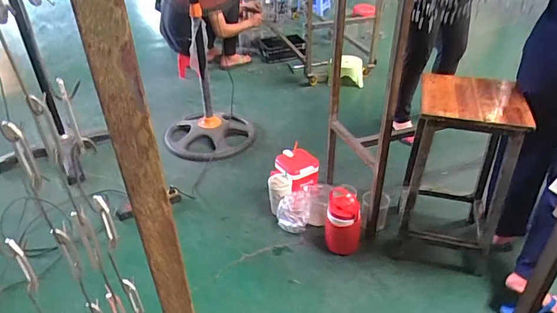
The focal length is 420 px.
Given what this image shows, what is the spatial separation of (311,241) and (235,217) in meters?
0.321

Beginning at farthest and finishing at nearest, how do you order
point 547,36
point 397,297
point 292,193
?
point 292,193
point 397,297
point 547,36

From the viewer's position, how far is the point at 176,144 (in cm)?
217.3

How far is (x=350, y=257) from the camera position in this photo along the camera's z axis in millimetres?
1544

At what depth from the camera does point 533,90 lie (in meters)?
1.191

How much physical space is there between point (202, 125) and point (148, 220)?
1869mm

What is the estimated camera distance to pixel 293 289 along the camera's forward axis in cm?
142.7

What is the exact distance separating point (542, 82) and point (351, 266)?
84.8 cm

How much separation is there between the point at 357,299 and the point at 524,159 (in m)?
0.681

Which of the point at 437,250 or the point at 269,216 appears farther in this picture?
the point at 269,216

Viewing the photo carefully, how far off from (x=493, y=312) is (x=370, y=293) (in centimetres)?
38.6

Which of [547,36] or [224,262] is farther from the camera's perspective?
[224,262]

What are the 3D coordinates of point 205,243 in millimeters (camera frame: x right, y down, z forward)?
(-275, 328, 1571)

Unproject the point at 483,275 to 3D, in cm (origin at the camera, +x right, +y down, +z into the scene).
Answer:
(69.4, 40.1, 140.6)

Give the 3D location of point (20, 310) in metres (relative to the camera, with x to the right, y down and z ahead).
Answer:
(-0.136, 0.082, 0.220)

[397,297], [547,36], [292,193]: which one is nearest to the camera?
[547,36]

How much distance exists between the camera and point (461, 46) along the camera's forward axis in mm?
2175

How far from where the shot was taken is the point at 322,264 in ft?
4.982

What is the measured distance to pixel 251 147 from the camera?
2.148 meters

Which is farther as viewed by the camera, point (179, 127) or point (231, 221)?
point (179, 127)

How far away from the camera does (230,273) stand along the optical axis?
1464 mm

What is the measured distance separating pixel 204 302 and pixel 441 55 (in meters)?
1.611

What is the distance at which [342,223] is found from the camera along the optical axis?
4.903ft
